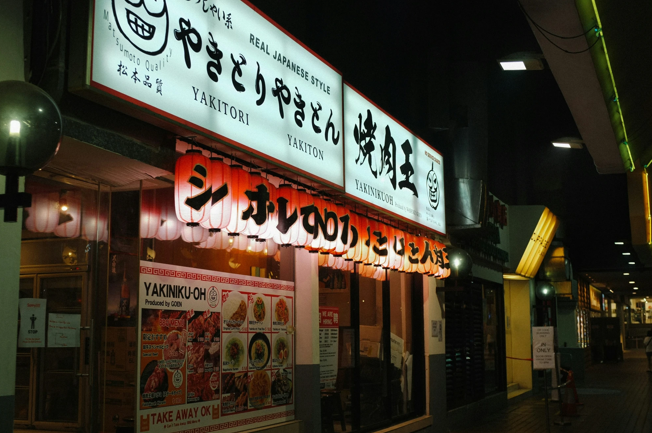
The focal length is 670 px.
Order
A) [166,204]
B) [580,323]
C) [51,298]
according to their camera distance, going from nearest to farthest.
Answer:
1. [51,298]
2. [166,204]
3. [580,323]

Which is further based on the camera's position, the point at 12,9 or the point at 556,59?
the point at 556,59

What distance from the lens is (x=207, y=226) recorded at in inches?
219

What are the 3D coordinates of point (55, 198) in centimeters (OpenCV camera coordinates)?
(-221, -15, 544)

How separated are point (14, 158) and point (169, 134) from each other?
215 cm

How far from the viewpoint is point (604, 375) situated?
87.9ft

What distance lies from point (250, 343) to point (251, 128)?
8.04 ft

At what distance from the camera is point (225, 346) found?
6.88 metres

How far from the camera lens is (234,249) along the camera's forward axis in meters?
7.27

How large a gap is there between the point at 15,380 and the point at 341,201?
15.1ft

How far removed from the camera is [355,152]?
27.8 feet

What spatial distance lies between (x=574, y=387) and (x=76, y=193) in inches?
470

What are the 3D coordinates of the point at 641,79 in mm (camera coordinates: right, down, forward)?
(4524, -1964, 9654)

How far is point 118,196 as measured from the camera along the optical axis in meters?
6.02

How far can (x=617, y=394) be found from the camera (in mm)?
18835

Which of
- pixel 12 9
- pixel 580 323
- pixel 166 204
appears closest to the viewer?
pixel 12 9

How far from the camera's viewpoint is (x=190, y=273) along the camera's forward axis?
6497 millimetres

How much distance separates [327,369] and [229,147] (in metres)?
3.94

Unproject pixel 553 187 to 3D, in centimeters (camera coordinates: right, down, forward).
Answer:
(610, -79, 1801)

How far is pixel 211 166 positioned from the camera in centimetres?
559

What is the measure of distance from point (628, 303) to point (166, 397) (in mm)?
60478

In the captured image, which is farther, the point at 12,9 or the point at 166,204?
the point at 166,204

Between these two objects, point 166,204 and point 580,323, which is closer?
point 166,204
